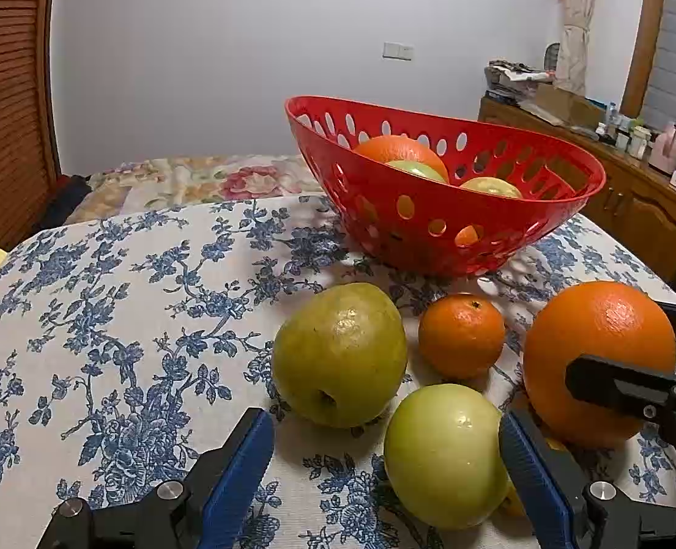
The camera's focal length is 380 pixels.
Tell me the distance from the camera to the surface at (112, 387). (in cm) Roughly is fine.
around 17 centimeters
From the camera's point of view, which is nearer: the surface at (341, 422) or the surface at (303, 50)?
the surface at (341, 422)
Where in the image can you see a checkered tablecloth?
not in the image
What's the distance from my viewpoint to the green apple @ (443, 455) in cm? Roughly is fine.
around 11 centimeters
How far is the surface at (544, 176) located from the green pear @ (339, 356) in cm? Roughly is fine.
around 27 centimeters
